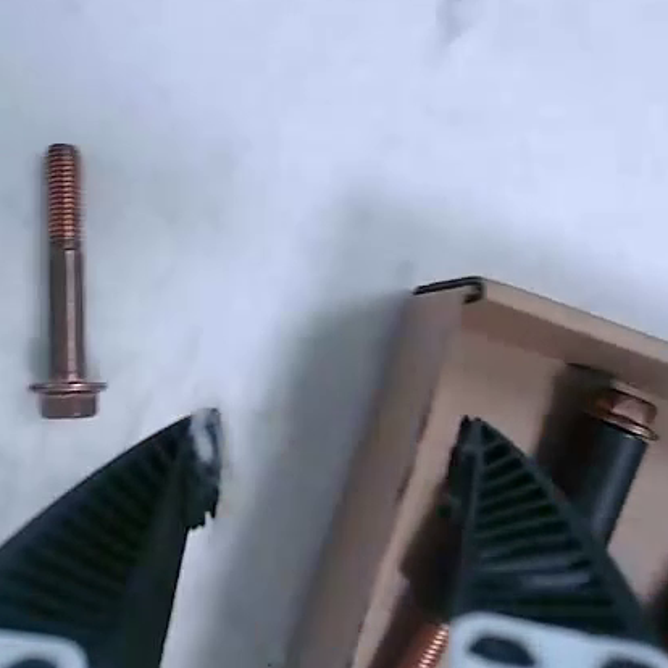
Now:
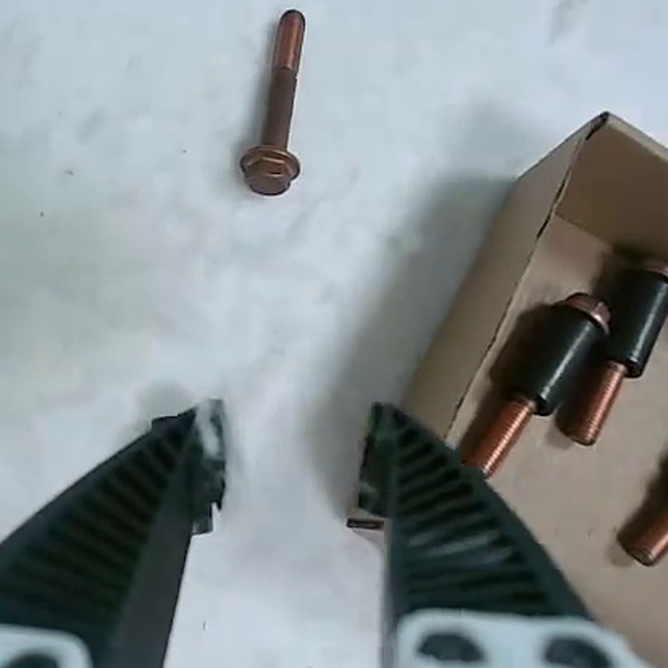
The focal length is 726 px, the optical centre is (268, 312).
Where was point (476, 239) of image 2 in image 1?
[369, 383]
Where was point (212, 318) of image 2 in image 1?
hidden
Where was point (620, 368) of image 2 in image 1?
hidden
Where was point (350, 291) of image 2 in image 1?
hidden
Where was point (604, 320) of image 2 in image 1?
hidden
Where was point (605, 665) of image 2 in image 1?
on the gripper
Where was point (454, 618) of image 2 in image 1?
on the gripper
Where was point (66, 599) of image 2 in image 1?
on the gripper
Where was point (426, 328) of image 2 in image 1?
[319, 525]
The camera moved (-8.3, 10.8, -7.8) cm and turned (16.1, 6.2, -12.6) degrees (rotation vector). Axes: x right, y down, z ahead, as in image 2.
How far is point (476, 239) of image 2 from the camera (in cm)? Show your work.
Match in image 1: (369, 383)
Lens distortion: small
With the camera's turn undone = (369, 383) rotated by (-16.1, -6.2, 12.6) degrees = (252, 611)
Disparity in y = 611 - 239 = 372 px
Pixels from centre = 611 - 312 = 299 px
Depth = (focal length * move down - pixels from centre * move ahead) / disparity = (726 * 10.8 - 299 * (-7.8)) / 372 = (7840.8 - (-2332.2)) / 372 = 10173 / 372 = 27.3 cm
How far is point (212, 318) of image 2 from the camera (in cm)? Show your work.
Match in image 1: hidden, so can't triangulate
Estimated depth: about 24.3 cm
